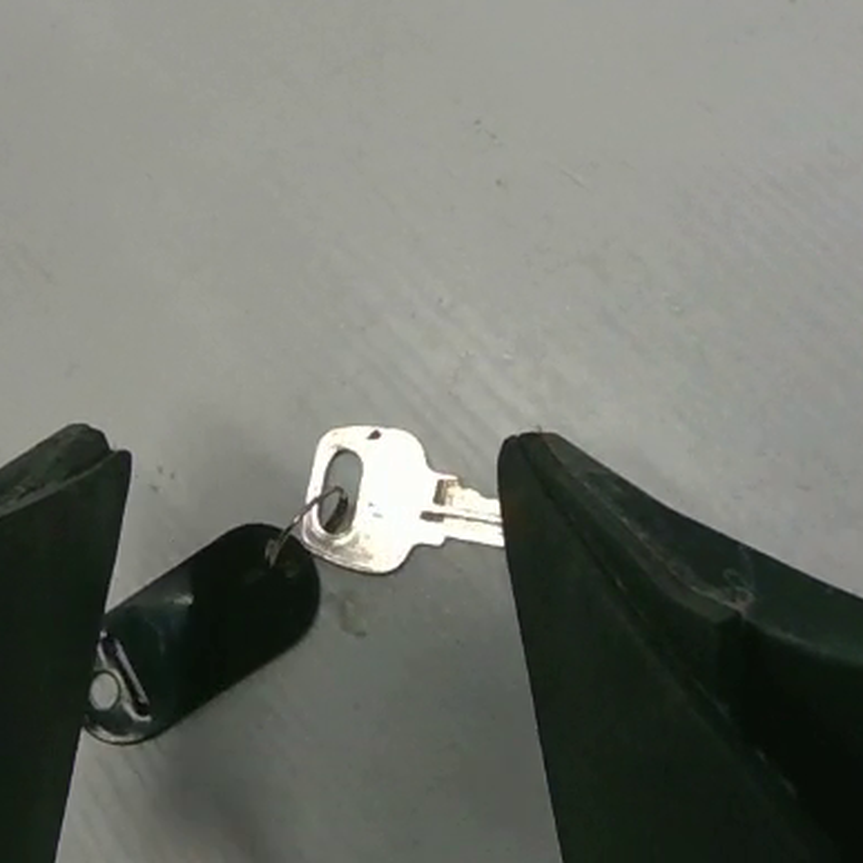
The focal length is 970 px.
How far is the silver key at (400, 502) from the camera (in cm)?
15.9
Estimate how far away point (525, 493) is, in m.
0.135
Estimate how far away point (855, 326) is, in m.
0.157
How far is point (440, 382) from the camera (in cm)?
16.8
